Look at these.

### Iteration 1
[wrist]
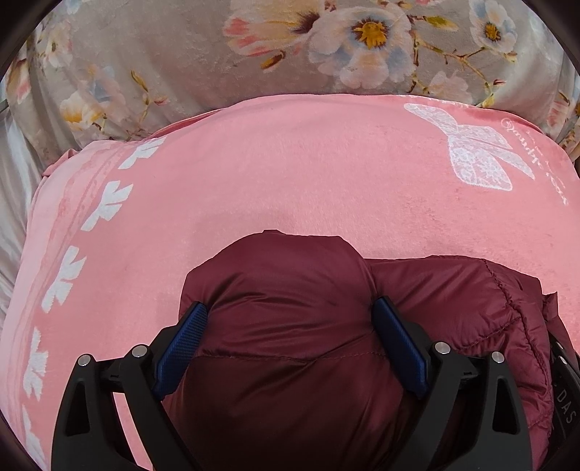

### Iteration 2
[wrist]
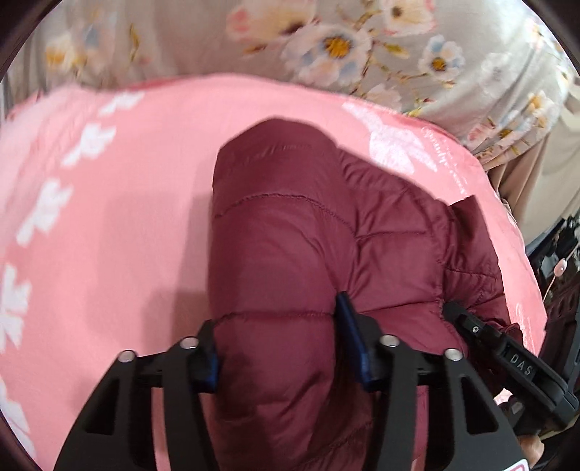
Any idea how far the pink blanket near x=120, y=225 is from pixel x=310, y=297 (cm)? 21.8
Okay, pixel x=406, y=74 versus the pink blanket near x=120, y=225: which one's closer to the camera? pink blanket near x=120, y=225
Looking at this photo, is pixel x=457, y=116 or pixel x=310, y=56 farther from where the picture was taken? pixel x=457, y=116
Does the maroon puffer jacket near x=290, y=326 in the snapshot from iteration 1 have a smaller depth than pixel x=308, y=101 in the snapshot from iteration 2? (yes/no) yes
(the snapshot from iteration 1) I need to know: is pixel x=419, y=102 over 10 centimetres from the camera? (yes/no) yes
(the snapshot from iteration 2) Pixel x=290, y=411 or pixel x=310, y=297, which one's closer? pixel x=290, y=411
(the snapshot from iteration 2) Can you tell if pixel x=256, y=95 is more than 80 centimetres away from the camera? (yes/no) no
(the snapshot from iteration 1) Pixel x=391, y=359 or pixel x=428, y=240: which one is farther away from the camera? pixel x=428, y=240
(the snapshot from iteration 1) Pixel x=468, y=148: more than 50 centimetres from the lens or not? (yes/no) no
